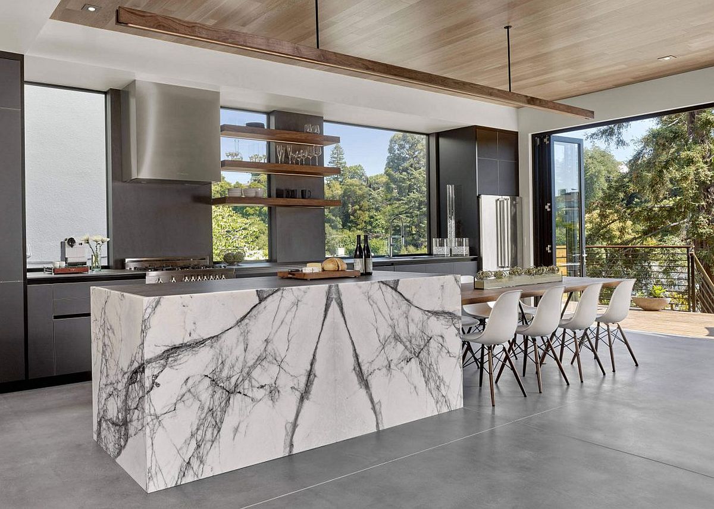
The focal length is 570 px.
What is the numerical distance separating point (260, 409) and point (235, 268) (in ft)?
8.63

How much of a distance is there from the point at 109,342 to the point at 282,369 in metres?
0.93

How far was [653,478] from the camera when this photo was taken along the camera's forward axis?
259 centimetres

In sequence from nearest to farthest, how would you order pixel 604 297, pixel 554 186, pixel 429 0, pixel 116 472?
pixel 116 472 < pixel 429 0 < pixel 554 186 < pixel 604 297

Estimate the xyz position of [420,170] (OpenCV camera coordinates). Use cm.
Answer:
(90, -119, 802)

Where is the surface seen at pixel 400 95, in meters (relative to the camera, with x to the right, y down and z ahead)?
(0.51, -1.87, 6.64)

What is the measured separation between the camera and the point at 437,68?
19.3 feet

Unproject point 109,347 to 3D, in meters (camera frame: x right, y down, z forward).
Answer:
(-1.30, 0.49, 2.98)

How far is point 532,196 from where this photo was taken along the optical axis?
786cm

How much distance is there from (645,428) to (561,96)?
5066 mm

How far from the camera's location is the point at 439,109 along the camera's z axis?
705cm

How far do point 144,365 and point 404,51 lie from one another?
392cm

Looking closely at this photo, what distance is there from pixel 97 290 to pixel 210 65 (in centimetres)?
285

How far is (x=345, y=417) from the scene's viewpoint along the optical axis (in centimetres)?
320

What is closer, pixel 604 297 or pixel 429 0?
pixel 429 0

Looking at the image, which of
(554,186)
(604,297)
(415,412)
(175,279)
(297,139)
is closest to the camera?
(415,412)

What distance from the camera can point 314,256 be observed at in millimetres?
6594

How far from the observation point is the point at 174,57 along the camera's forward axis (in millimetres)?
5035

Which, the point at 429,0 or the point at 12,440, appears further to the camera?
the point at 429,0

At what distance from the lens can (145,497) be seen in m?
2.50

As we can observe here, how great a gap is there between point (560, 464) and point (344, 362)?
1.22 m

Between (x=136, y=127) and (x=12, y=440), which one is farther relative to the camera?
(x=136, y=127)

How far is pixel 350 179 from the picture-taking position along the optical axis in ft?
23.7
